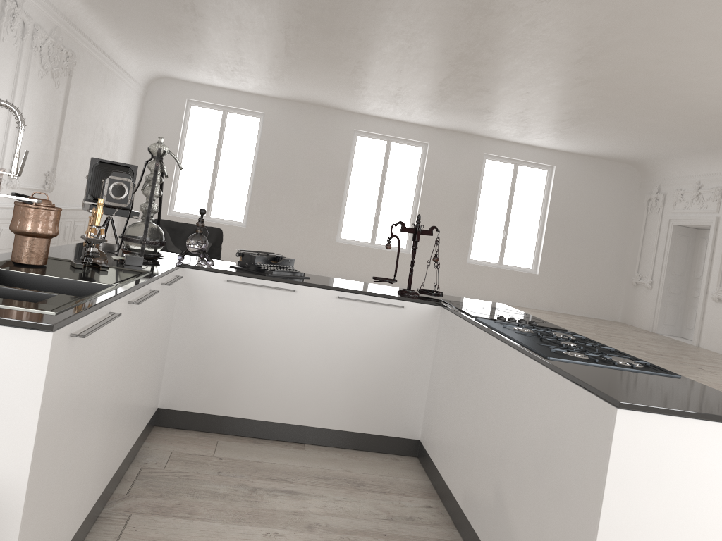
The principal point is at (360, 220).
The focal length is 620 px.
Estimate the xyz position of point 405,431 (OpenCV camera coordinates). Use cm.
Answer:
(25, 119, 351)

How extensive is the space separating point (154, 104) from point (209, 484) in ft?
40.1

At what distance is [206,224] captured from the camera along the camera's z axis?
13.9 meters

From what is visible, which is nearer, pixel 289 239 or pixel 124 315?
pixel 124 315

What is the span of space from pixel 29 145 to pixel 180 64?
4.56 metres

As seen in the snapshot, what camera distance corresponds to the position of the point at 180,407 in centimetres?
336

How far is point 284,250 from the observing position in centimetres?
1412

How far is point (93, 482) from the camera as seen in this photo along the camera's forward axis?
216 centimetres

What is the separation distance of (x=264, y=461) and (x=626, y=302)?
13.7 meters

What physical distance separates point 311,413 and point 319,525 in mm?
915

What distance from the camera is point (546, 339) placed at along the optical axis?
8.54 feet

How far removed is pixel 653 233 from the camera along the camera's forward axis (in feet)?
47.1

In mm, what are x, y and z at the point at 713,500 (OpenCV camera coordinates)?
(965, 766, 1705)

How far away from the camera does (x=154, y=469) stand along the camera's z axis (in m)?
2.82

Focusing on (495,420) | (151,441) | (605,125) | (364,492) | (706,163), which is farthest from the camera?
(706,163)

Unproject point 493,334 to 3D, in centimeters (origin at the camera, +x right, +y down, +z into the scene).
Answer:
(57, 49, 265)

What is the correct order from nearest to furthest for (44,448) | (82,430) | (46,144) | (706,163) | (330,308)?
(44,448), (82,430), (330,308), (46,144), (706,163)

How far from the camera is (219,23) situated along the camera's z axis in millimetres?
8998

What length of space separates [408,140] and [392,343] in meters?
11.4

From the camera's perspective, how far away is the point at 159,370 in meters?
3.20

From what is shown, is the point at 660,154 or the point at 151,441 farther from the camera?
the point at 660,154

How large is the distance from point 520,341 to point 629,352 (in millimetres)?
8157

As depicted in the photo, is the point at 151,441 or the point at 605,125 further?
the point at 605,125
